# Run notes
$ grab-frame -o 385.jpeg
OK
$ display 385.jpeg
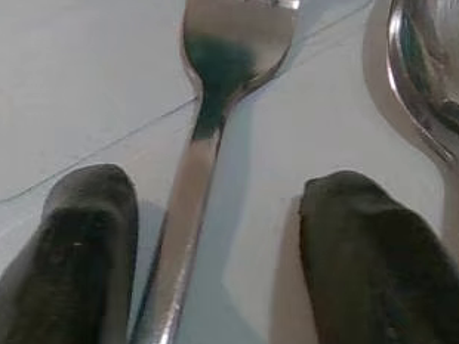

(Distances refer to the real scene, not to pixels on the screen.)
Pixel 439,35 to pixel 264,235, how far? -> Pixel 264,235 lies at a distance from pixel 439,35 of about 5.0 cm.
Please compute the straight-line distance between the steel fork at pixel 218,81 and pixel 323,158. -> distance from the steel fork at pixel 218,81 to pixel 323,158 is roughly 2.6 cm
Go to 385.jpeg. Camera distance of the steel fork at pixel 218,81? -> Measured from the camera, the steel fork at pixel 218,81 is 12.2 cm away.
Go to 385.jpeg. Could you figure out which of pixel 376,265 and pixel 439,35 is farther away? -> Of pixel 376,265 and pixel 439,35, the camera is farther from pixel 439,35.
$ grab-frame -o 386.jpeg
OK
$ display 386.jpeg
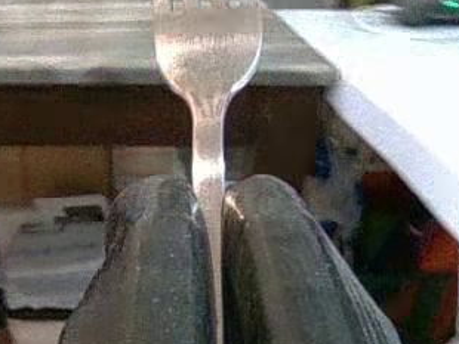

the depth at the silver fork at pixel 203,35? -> The range from the camera to the silver fork at pixel 203,35 is 12.2 cm.
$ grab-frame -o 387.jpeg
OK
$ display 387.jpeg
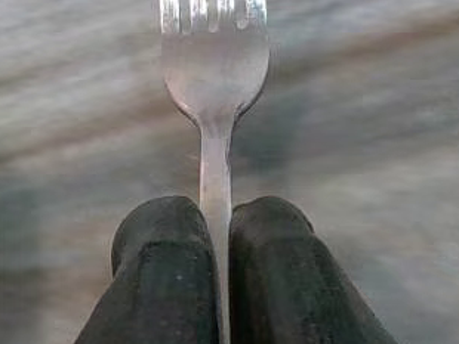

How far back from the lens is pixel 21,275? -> In camera coordinates, pixel 21,275 has a depth of 11.8 cm.
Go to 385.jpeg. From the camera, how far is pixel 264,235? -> Relative to the camera, pixel 264,235 sits at a depth of 11.0 cm.
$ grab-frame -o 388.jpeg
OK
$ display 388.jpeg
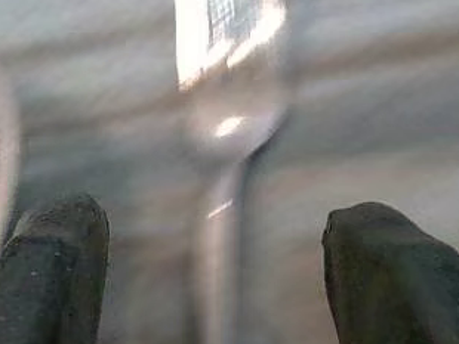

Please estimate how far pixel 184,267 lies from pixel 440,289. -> Straight-line distance, pixel 184,267 to pixel 440,289: 5.3 cm.
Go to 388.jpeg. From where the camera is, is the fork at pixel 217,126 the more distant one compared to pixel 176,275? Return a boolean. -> true
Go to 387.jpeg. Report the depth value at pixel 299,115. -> The depth of pixel 299,115 is 12.4 cm.
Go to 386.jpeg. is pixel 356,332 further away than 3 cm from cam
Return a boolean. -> true
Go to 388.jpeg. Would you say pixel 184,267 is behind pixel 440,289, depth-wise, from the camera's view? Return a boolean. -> true
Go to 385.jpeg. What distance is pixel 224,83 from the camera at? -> The depth at pixel 224,83 is 12.2 cm.
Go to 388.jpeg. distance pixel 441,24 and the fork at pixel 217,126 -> In the real scene, pixel 441,24 and the fork at pixel 217,126 are separated by 5.4 cm, point to point.
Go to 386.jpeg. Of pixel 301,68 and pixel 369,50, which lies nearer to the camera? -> Of the two, pixel 301,68 and pixel 369,50, the one nearest the camera is pixel 301,68.
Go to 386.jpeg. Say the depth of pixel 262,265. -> Measured from the camera, pixel 262,265 is 7.1 cm away.
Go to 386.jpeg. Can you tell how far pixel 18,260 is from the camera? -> The distance between the camera and pixel 18,260 comes out to 102.7 cm.
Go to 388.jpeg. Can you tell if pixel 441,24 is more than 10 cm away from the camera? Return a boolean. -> true
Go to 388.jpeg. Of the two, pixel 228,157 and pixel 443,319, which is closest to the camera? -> Weighing pixel 228,157 against pixel 443,319 for camera distance, the nearer is pixel 443,319.
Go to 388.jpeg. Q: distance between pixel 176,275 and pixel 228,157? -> The straight-line distance between pixel 176,275 and pixel 228,157 is 2.9 cm.
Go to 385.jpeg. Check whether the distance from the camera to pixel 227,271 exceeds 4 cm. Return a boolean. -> true
